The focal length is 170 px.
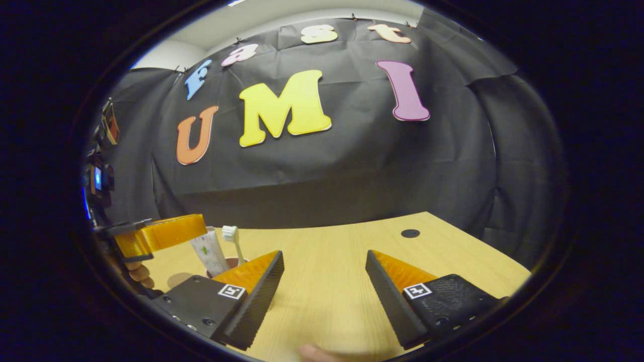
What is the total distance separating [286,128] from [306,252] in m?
0.438

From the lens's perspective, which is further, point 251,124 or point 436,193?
point 251,124

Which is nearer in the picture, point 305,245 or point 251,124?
point 305,245

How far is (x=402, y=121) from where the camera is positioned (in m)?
0.436

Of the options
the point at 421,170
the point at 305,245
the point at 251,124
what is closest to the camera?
the point at 305,245

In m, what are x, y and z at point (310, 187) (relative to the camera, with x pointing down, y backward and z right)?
(0.007, -0.500, -0.041)

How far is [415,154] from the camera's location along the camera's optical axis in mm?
451

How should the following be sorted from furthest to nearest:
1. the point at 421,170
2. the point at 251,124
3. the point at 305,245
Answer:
the point at 251,124 > the point at 421,170 > the point at 305,245

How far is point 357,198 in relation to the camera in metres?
0.498

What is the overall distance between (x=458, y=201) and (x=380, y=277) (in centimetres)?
58.1

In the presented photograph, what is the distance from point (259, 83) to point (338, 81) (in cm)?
33.3

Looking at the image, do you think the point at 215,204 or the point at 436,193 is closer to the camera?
the point at 436,193

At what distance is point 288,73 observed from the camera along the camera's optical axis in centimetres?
48.8

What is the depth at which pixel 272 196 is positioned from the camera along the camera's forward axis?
514mm

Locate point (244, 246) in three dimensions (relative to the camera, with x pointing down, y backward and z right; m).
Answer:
(0.202, -0.400, -0.232)

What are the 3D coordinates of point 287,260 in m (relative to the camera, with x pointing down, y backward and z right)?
(0.197, -0.329, -0.085)

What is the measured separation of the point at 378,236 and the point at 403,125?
391 mm

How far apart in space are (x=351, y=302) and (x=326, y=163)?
0.414m

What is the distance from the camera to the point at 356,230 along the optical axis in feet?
1.471

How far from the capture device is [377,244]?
349 mm

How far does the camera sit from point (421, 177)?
0.462m

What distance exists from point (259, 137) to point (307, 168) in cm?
22.4

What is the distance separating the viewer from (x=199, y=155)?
543 millimetres
